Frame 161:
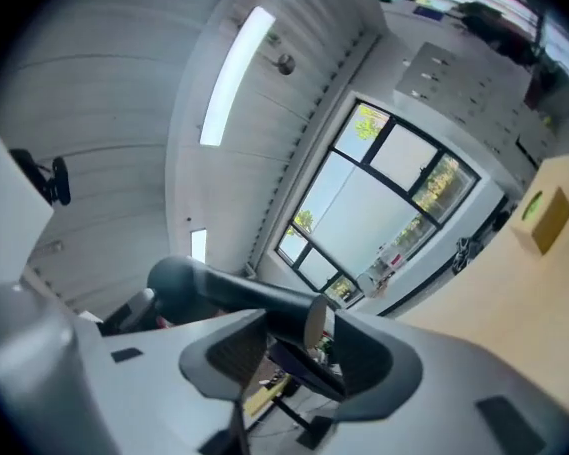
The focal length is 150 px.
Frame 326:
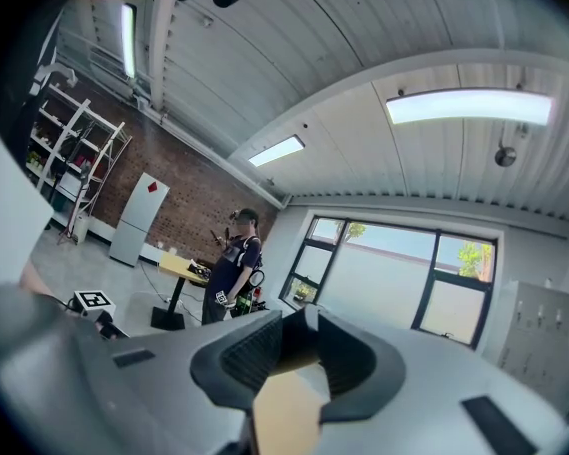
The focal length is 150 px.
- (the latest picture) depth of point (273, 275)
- I'd estimate 3.39 m.
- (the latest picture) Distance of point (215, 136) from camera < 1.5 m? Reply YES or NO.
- NO.
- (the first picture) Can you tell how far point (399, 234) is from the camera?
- Estimated at 1.88 m.
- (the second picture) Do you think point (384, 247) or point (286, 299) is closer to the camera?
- Should be point (384, 247).
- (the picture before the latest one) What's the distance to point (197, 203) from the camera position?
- Maybe 1.86 m.
